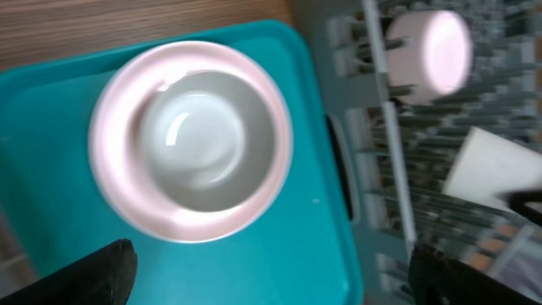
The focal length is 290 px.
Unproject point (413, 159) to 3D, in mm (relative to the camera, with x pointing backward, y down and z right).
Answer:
(-442, 10, 223)

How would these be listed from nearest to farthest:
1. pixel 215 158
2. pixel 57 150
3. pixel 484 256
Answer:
1. pixel 57 150
2. pixel 215 158
3. pixel 484 256

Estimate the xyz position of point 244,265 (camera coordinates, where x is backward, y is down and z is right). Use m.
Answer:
(-0.323, 0.128, -0.030)

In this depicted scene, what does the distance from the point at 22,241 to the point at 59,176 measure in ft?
0.171

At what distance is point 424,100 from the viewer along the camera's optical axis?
0.361m

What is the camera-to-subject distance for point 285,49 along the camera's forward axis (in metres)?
0.328

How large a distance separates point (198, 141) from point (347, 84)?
0.167 metres

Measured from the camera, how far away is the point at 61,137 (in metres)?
0.229

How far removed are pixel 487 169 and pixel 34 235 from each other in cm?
40.1

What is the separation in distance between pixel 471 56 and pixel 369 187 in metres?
0.338

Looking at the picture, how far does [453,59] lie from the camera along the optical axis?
0.352 metres

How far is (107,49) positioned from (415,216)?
45.8cm

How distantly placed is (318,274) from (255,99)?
0.253 m

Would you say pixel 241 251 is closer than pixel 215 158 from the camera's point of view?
No

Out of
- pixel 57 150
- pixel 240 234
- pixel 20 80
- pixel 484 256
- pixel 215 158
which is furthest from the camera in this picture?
pixel 484 256

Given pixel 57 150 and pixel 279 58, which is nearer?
pixel 57 150

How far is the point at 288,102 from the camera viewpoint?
1.109ft

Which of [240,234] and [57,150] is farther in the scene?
[240,234]

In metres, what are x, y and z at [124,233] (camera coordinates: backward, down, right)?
(-0.258, 0.073, -0.132)

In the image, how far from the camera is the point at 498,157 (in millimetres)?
272

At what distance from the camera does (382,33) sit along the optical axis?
1.149 feet

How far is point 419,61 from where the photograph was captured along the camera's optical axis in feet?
1.062

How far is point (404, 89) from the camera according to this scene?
1.080 feet
